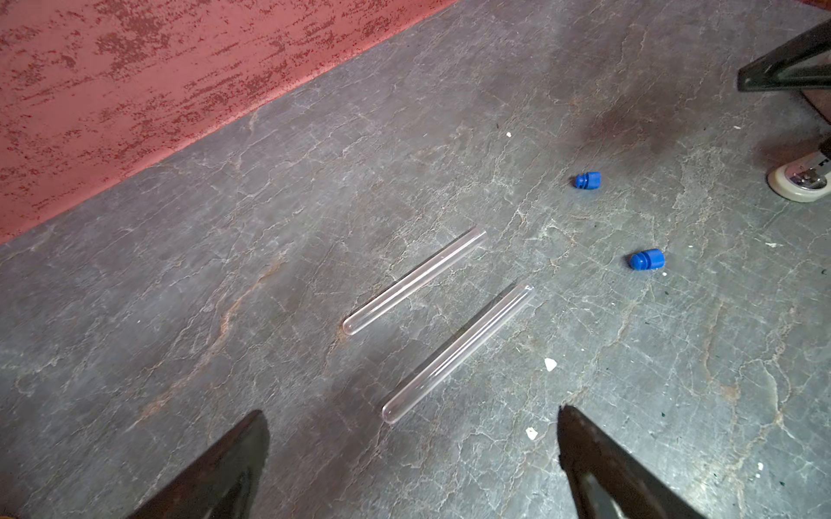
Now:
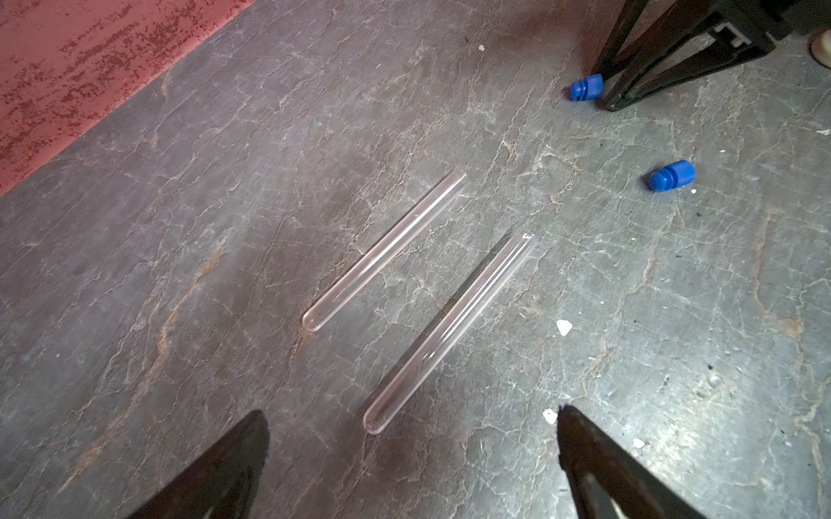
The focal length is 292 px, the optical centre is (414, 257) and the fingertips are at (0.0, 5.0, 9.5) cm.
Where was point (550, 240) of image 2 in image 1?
[546, 294]
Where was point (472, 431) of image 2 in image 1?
[468, 436]
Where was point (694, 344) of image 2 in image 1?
[652, 394]
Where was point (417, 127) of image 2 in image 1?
[450, 188]
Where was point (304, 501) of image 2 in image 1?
[325, 470]
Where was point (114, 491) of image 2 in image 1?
[171, 438]
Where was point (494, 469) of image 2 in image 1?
[482, 468]
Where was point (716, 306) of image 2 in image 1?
[673, 367]
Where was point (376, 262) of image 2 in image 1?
[406, 289]
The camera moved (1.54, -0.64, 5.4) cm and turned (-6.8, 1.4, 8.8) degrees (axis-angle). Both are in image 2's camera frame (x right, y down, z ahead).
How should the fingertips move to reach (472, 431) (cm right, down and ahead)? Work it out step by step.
In image 1: (468, 436)
Lens distortion: small
Without the rotation = (468, 436) rotated by (6.8, -1.4, -8.8) degrees = (480, 382)
Disparity in y = 382 − 431 = -49 px
Pixels from centre = 382 − 257 = 125 px
Depth = (focal length × move down − pixels from centre × move ahead) / disparity = (292 × (-0.64) − 125 × 5.4) / (-49) = (-186.88 − 675) / (-49) = -861.88 / (-49) = 17.6 cm
Right of the camera ≈ 3.5 cm
Down from the camera ≈ 9.9 cm
From the fingertips = (right, down, depth) − fingertips = (3.5, 9.9, 17.6) − (0.0, 5.0, 9.5) = (3.5, 4.9, 8.1) cm
Between the fingers? no
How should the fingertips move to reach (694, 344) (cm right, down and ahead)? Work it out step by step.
In image 1: (652, 394)
Lens distortion: small
Without the rotation = (652, 394) rotated by (6.8, -1.4, -8.8) degrees = (646, 317)
Disparity in x = 646 − 694 = -48 px
Pixels from centre = 646 − 414 = 232 px
Depth = (focal length × move right − pixels from centre × move ahead) / disparity = (292 × 1.54 − 232 × 5.4) / (-48) = (449.68 − 1252.8) / (-48) = -803.12 / (-48) = 16.7 cm
Right of the camera ≈ 16.2 cm
Down from the camera ≈ 4.7 cm
From the fingertips = (right, down, depth) − fingertips = (16.2, 4.7, 16.7) − (0.0, 5.0, 9.5) = (16.2, -0.3, 7.2) cm
Between the fingers? no
